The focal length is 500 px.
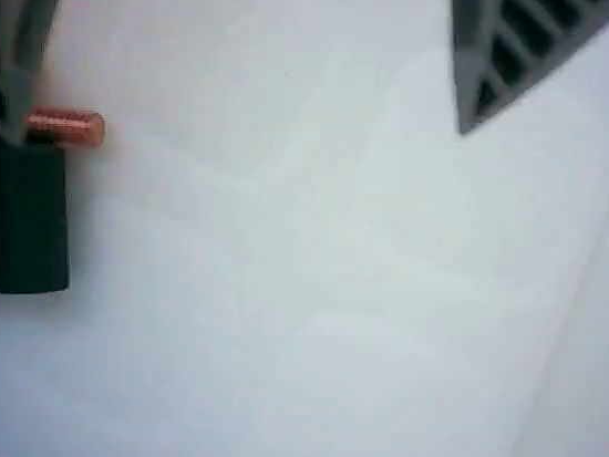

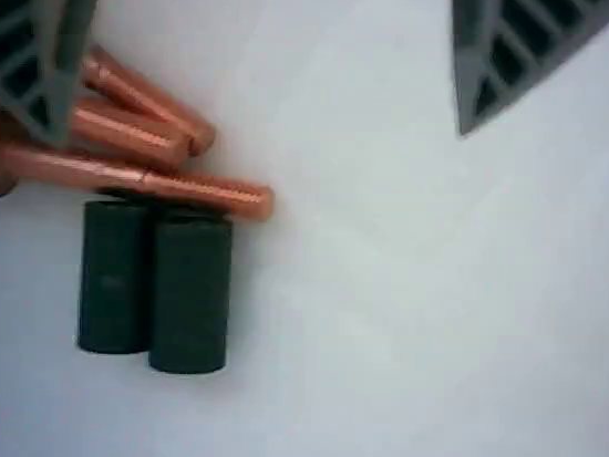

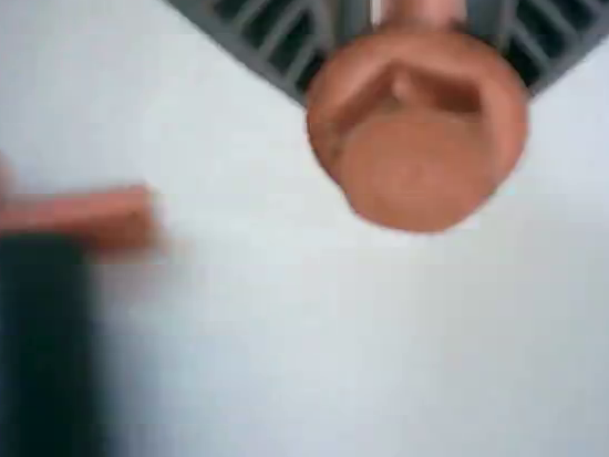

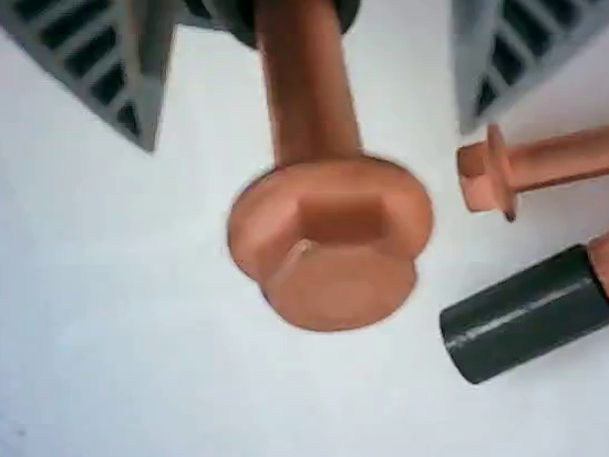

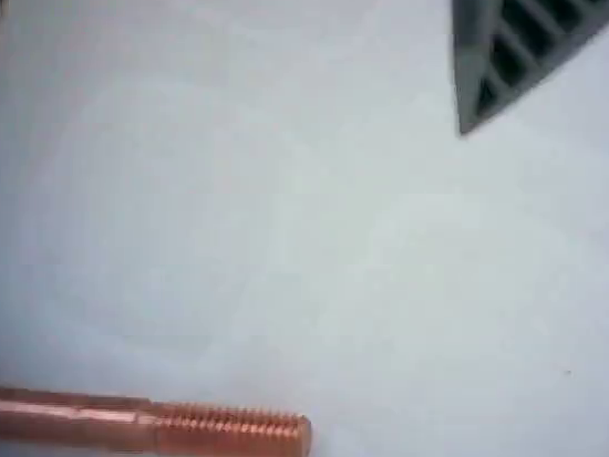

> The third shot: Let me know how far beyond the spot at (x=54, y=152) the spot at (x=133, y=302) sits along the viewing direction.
2.5 centimetres
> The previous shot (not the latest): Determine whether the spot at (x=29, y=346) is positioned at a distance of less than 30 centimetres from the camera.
yes
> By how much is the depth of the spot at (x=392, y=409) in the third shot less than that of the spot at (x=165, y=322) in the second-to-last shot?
3.3 centimetres
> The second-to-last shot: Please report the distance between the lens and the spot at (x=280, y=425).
22.6 centimetres
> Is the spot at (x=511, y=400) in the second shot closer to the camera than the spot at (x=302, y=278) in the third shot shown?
no
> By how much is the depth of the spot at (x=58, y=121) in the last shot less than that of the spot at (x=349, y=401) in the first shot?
6.0 centimetres
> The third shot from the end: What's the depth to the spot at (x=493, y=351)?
18.2 centimetres
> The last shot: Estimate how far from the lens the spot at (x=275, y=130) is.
21.1 centimetres
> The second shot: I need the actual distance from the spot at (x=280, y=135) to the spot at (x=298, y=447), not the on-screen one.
15.4 centimetres
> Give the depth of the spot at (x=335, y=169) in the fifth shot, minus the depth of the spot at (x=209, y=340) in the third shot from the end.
3.7 centimetres
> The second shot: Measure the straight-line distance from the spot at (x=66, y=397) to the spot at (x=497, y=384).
20.8 centimetres
